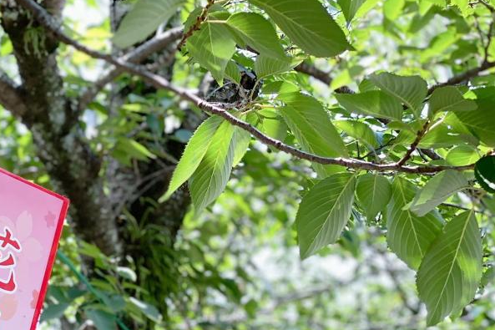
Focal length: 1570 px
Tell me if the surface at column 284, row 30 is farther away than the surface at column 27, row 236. No.
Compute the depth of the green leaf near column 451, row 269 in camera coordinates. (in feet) 4.6 ft.
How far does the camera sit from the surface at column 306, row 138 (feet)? 4.7 ft.
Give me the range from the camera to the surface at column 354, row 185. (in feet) 4.7 ft.
